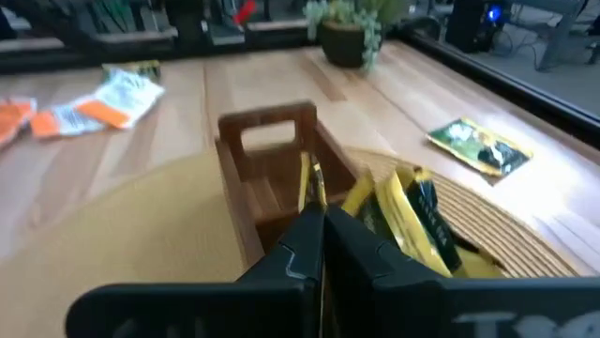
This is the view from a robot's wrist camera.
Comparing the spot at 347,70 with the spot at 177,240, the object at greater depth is the spot at 347,70.
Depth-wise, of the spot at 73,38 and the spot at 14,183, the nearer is the spot at 14,183.
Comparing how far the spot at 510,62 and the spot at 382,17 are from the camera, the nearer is the spot at 382,17.
